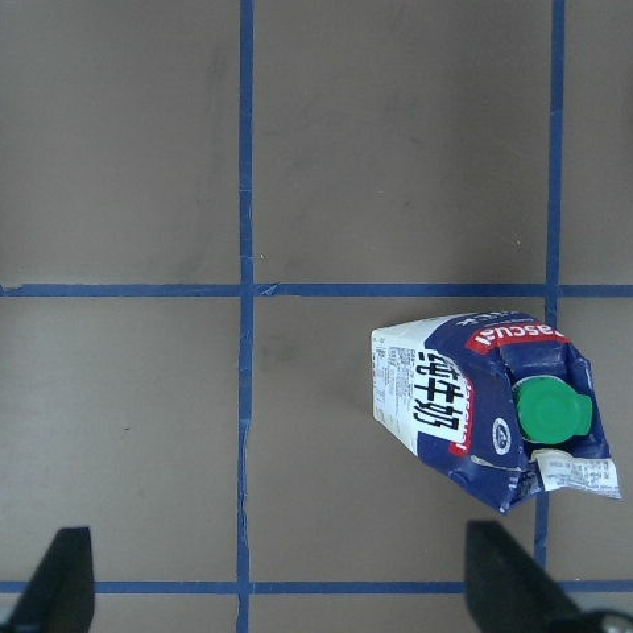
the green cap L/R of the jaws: right
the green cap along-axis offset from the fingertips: 130 mm
